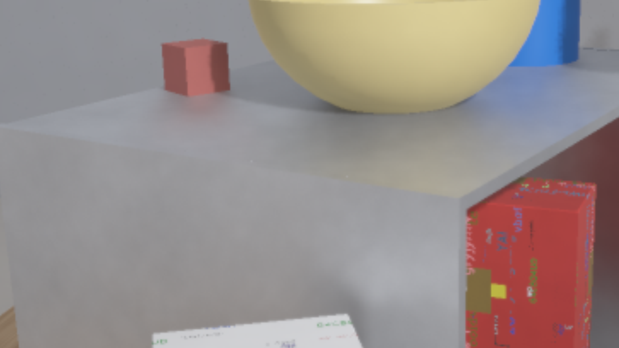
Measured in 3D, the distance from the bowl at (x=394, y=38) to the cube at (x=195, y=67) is 158 millimeters.
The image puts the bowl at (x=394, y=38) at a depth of 463 millimeters.
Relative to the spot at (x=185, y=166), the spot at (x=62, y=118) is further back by 88 millimeters.
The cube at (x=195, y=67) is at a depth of 578 millimeters.
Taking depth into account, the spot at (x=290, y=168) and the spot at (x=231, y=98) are 166 millimeters apart.
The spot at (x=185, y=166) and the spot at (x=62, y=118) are 119 millimeters apart.
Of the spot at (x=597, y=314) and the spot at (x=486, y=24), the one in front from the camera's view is the spot at (x=486, y=24).
